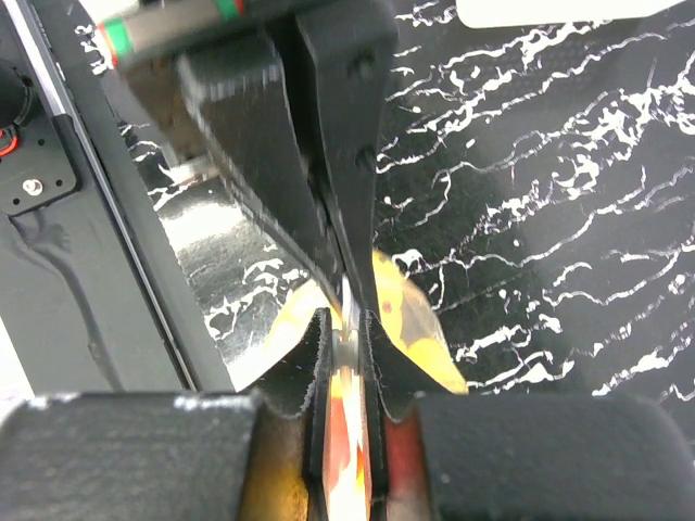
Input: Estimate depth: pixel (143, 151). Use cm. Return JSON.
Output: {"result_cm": 38.5}
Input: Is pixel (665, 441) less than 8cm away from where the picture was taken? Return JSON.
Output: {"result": true}
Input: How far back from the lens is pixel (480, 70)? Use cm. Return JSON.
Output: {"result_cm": 40.0}
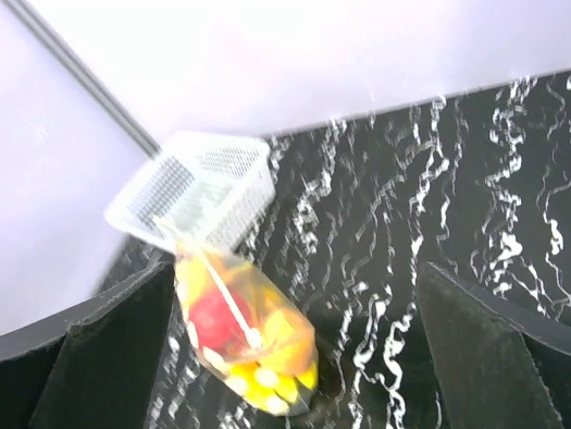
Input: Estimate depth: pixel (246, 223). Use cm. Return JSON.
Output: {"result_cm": 81.6}
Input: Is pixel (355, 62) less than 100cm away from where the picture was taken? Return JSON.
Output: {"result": true}
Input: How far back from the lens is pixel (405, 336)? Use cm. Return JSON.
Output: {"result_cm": 53.6}
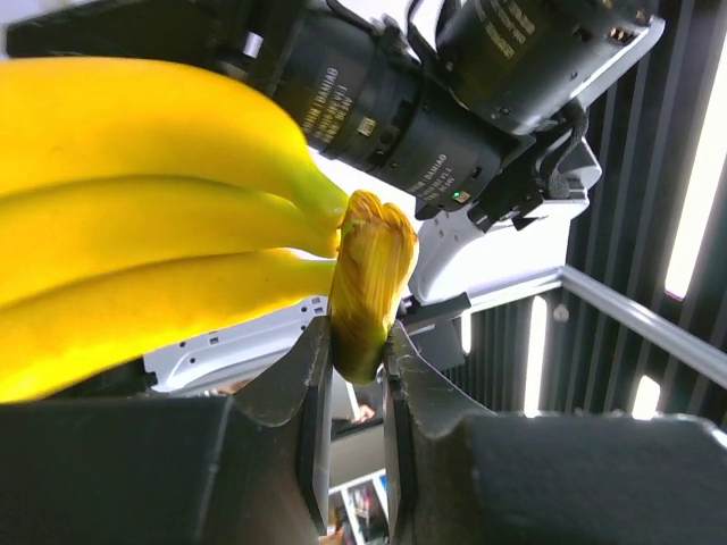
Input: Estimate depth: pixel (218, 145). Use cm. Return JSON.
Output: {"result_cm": 12.8}
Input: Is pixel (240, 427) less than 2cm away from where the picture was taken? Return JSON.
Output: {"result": false}
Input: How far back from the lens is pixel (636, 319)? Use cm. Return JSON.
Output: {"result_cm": 81.1}
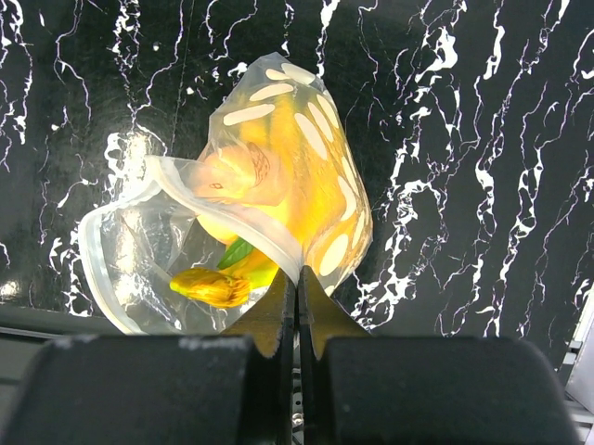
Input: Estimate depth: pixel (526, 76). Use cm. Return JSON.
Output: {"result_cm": 37.8}
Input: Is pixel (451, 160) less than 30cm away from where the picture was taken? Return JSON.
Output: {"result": false}
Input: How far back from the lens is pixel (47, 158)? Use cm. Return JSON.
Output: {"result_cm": 35.6}
